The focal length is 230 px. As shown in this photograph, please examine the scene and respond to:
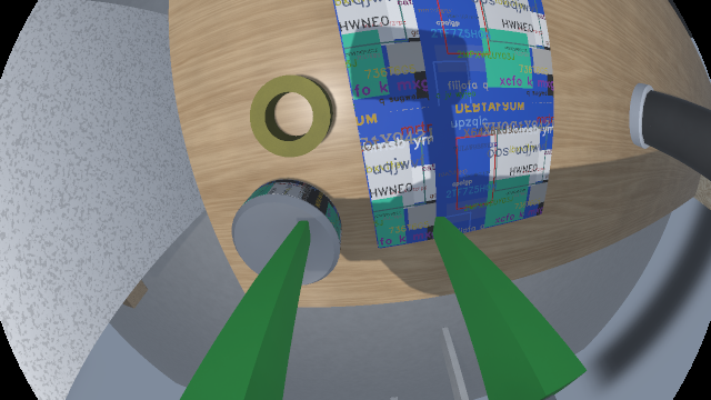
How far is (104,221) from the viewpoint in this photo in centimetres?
22.6

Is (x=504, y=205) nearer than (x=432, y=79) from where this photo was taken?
No

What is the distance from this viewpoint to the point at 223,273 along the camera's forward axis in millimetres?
1117

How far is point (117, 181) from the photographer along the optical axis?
0.259 meters

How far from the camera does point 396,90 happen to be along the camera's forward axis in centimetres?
13.7

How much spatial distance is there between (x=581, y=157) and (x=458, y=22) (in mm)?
192

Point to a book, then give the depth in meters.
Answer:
(450, 110), 0.142 meters

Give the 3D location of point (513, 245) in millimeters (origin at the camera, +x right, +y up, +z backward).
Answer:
(170, -48, -207)

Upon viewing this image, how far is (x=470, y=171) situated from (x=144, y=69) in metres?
0.602

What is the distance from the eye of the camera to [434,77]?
0.132 meters

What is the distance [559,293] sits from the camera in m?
1.308

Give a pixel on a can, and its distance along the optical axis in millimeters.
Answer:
(279, 218), 150 millimeters

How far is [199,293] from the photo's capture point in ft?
4.001

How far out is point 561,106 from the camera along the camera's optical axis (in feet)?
0.464

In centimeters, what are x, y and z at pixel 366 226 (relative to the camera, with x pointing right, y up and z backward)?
(0.9, -2.2, -19.4)

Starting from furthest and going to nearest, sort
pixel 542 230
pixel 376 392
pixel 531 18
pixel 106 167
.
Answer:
pixel 376 392
pixel 106 167
pixel 542 230
pixel 531 18

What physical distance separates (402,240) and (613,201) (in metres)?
0.333

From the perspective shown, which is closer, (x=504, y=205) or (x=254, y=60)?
(x=254, y=60)

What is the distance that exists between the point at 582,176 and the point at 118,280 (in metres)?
0.685
